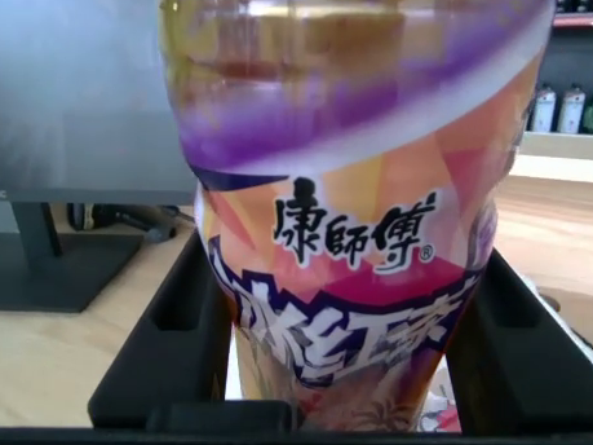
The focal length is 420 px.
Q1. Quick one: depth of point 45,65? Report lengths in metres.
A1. 0.481

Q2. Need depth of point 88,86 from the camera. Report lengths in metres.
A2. 0.478

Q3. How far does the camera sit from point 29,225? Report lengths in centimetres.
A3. 55.5

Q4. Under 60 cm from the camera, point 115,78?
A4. Yes

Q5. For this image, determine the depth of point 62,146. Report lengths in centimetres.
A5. 49.2

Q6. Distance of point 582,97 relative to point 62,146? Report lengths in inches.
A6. 69.2

